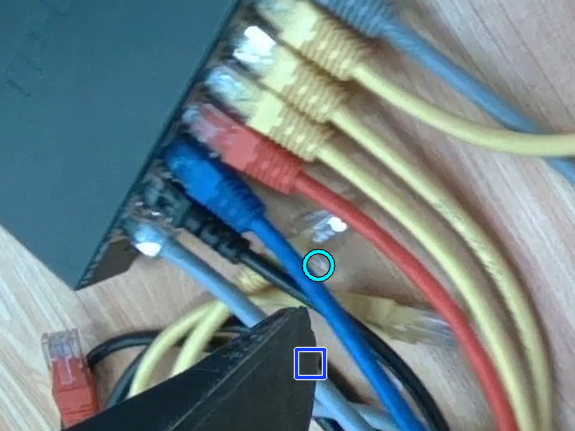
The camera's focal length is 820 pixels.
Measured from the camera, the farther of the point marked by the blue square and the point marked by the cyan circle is the point marked by the cyan circle.
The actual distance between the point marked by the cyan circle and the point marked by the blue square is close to 12 centimeters.
